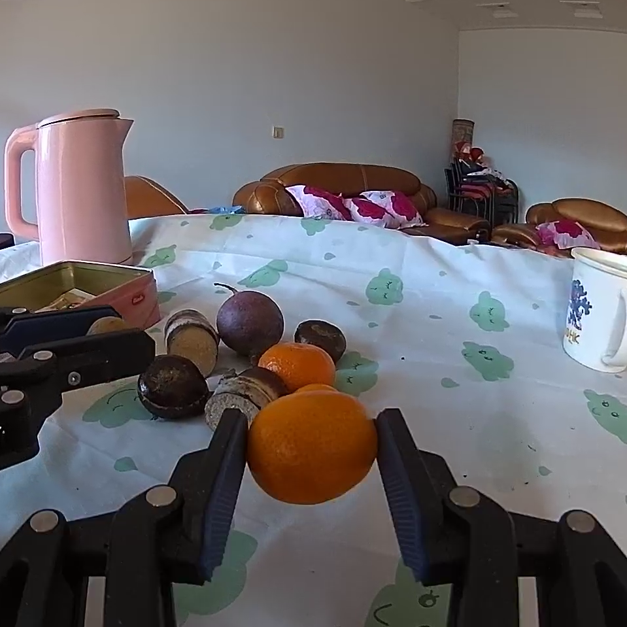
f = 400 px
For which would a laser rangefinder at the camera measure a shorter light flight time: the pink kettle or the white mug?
the white mug

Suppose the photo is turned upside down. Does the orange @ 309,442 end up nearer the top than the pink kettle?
yes

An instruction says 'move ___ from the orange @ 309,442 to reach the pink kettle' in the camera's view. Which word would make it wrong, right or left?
right

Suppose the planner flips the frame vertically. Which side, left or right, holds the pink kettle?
left

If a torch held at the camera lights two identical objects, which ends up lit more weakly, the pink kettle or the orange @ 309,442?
the pink kettle

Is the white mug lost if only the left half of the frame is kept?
yes

